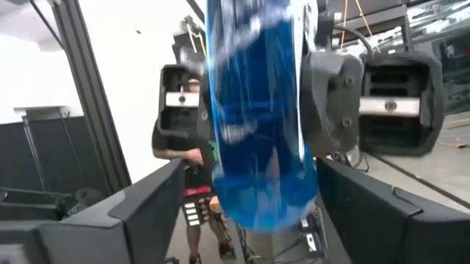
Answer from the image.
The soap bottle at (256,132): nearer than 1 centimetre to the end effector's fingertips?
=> nope
